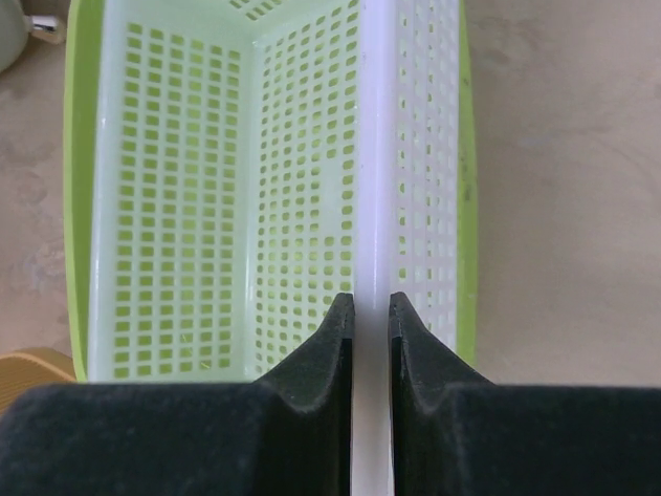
Operator: quick q: the point at x=357, y=332 farther from cam than the point at x=183, y=270?
A: No
B: Yes
Robot: A
Operator: Tell me the distance between the point at x=357, y=332 and the point at x=501, y=345.
A: 36 cm
B: 23 cm
Robot: B
Operator: What depth would a depth sensor at the camera report for the point at x=396, y=358?
A: 9 cm
B: 15 cm
Robot: A
Operator: Report the depth value at the point at x=223, y=359.
A: 29 cm
B: 13 cm
Robot: A
Operator: What distance is the point at x=501, y=345 from the camera at?
A: 30 cm
B: 17 cm
C: 10 cm
D: 53 cm
Robot: A
Operator: What is the true 3D distance from the point at x=542, y=354 to the point at x=236, y=228?
A: 14 cm
B: 22 cm
C: 5 cm
D: 9 cm
Robot: B
Operator: In the actual world, the point at x=183, y=270 is how far from the point at x=223, y=359?
A: 3 cm
B: 6 cm
Robot: B
Operator: How far off is the point at x=542, y=354 from whoever took this picture?
A: 29 cm
B: 14 cm
Robot: A
